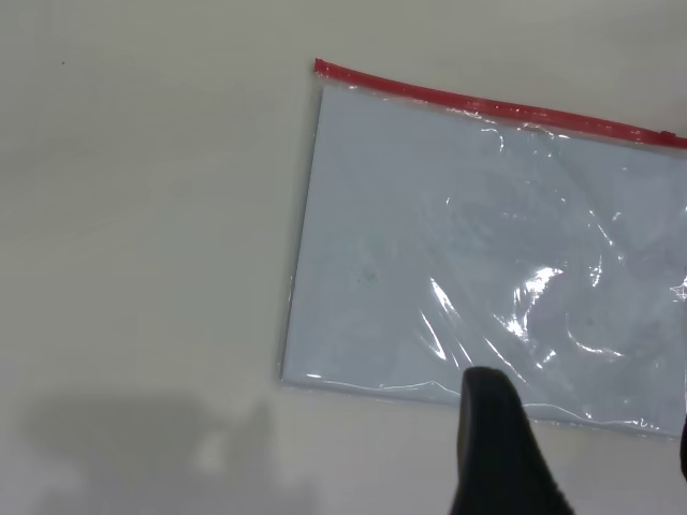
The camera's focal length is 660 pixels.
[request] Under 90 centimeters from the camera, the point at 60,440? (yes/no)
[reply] yes
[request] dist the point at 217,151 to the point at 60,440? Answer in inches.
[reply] 8.0 inches
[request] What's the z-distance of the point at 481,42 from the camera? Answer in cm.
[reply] 51.6 centimeters
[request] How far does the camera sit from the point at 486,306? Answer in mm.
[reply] 472 millimeters
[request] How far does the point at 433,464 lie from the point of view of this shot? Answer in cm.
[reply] 43.9 centimeters
